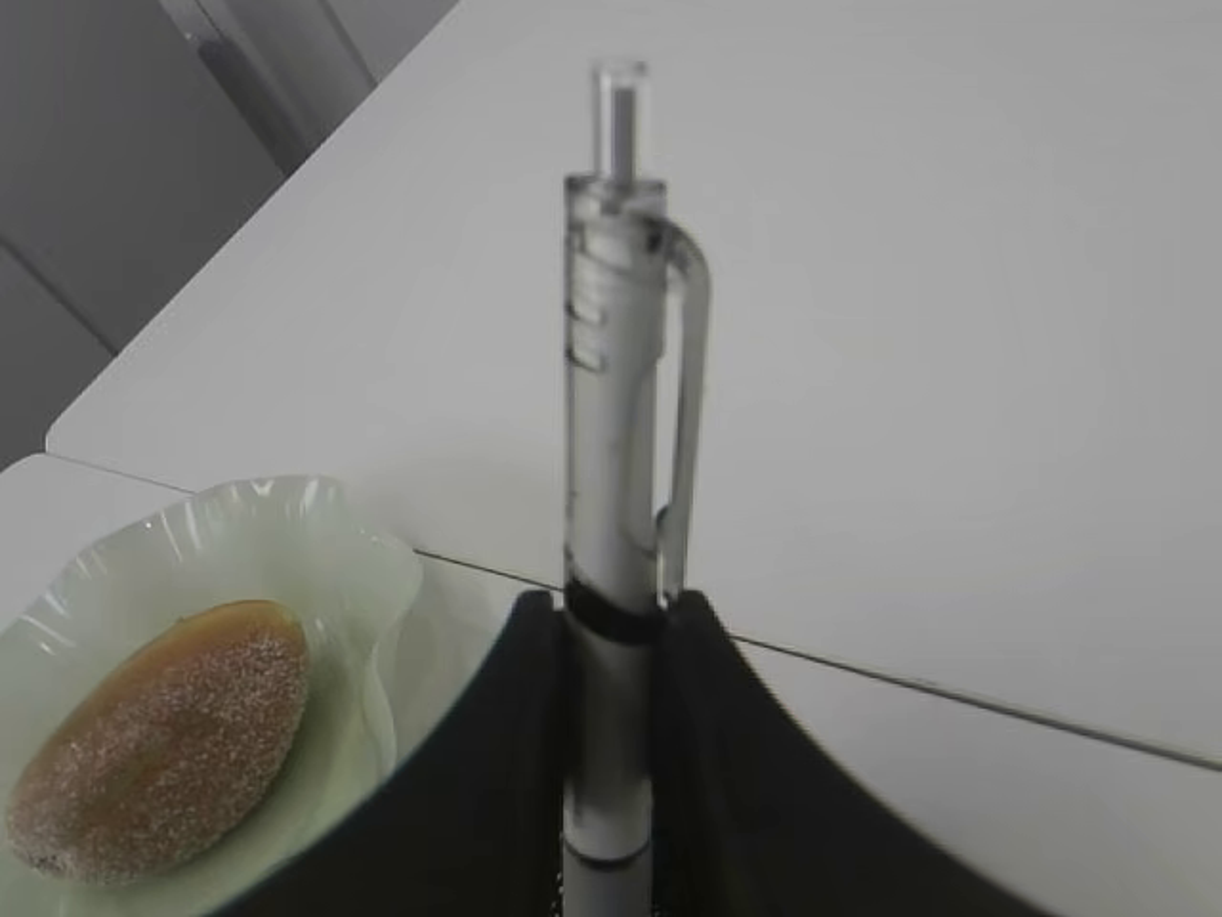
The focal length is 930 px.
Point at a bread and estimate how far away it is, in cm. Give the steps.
Position in the image: (167, 755)
Endpoints: (101, 683), (239, 821)
Size in the image = sqrt((239 - 101)**2 + (821 - 683)**2) = 195 px
Real size ~ 6.6 cm
Depth = focal length * real size / size in the image = 930 * 6.6 / 195 = 31.5 cm
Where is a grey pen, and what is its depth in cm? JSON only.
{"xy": [625, 249], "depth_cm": 9.2}
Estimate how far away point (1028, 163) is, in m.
0.415
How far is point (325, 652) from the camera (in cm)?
37.0
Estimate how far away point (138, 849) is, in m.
0.309
